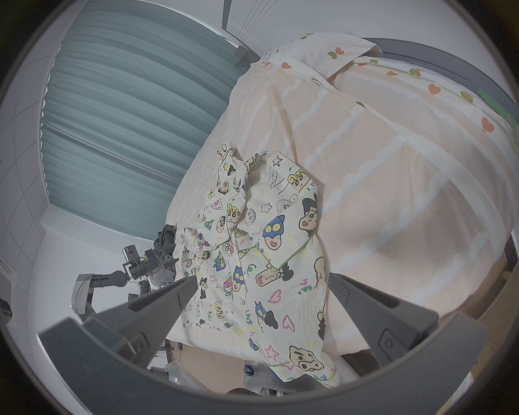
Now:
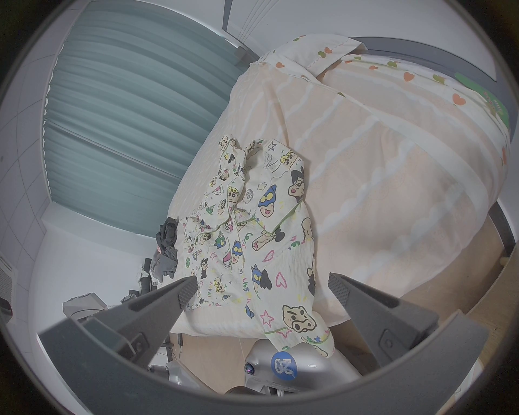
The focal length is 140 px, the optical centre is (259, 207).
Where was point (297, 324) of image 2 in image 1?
[303, 364]
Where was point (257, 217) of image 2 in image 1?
[261, 247]
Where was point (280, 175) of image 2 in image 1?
[287, 198]
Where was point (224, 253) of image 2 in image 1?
[224, 277]
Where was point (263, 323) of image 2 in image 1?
[268, 357]
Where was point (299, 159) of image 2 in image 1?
[311, 183]
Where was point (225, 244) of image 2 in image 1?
[226, 267]
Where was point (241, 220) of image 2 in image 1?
[243, 247]
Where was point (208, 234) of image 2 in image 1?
[207, 253]
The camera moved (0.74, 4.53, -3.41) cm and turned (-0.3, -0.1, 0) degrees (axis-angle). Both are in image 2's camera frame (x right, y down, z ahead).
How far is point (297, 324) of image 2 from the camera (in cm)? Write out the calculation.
Same point in image 1: (303, 364)
Lens distortion: too large to triangulate
Depth by eye: about 14.9 cm
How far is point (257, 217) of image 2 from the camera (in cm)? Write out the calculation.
Same point in image 1: (261, 247)
Lens distortion: small
Corrected for the turn = (261, 247) rotated by (0.3, 0.1, 0) degrees = (261, 246)
Shift in y = 246 - 217 = 29 px
Pixels from centre = 246 - 207 = 39 px
Depth = (focal length * move down - pixels from centre * move ahead) / shift = (140 * 4.53 - 39 * (-3.41)) / 29 = (634.2 - (-132.99)) / 29 = 767.19 / 29 = 26.5 cm
